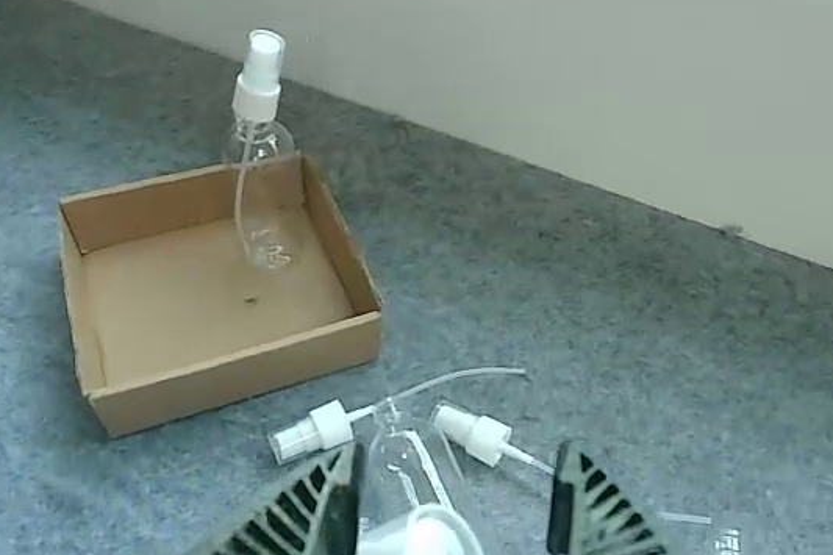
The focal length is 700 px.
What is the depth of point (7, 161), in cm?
50.2
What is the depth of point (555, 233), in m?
0.49
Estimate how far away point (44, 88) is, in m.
0.56
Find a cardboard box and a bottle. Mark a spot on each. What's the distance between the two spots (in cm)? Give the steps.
Cardboard box: at (185, 330), depth: about 41.8 cm
Bottle: at (258, 138), depth: about 38.7 cm
Offset in the image plane: about 11.7 cm
Depth offset = 41.8 - 38.7 = 3.1 cm
Total distance = sqrt(offset in the image plane^2 + depth offset^2) = sqrt(11.7^2 + 3.1^2) = 12.1 cm
